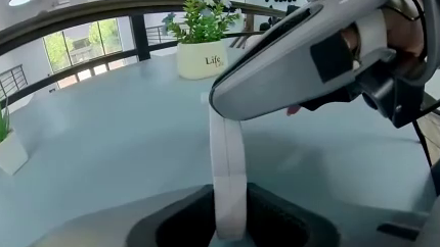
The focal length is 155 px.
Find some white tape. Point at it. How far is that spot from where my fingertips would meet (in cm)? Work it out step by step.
Where the fingertips would meet: pixel (239, 182), depth ~ 11.0 cm
White tape: pixel (228, 156), depth ~ 9.6 cm
Forward = object depth - fingertip depth = 9.6 - 11.0 = -1.4 cm
Right of the fingertips ~ -0.8 cm
Down from the fingertips ~ -2.4 cm
Distance = sqrt(forward**2 + right**2 + down**2) = sqrt((-1.4)**2 + (-0.8)**2 + (-2.4)**2) = 2.9 cm
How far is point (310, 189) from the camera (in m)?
0.111
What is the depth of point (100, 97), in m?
0.275
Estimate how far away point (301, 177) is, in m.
0.122
